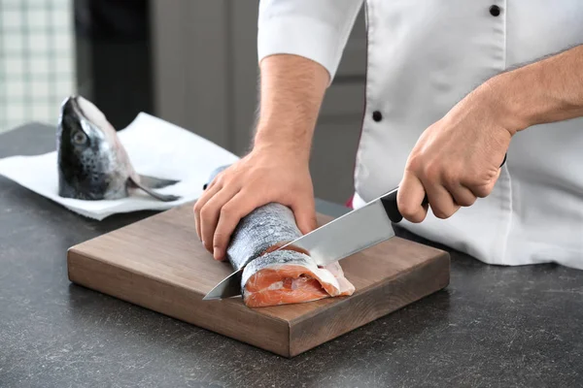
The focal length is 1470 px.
distance from the cut salmon slice at <291, 279> to the salmon piece at <279, 264>? -> 0.02 meters
Compared with the wooden cutting board at <280, 330>, is the point at <68, 219> closer to the camera? Yes or no? -> no
Can you tell me which is farther away, the cut salmon slice at <291, 279> or the point at <7, 243>? -> the point at <7, 243>
How far into the scene is the salmon piece at <279, 264>, counting from the camera? -> 1.36 meters
Depth estimate for the chef knife at <337, 239>, please. -> 1.39 meters
Next, the distance between the chef knife at <337, 239> and the wooden cutting board at <280, 330>. -> 0.12 meters
How far does the point at <413, 258> sit from the point at <7, 243>? -> 0.45 meters
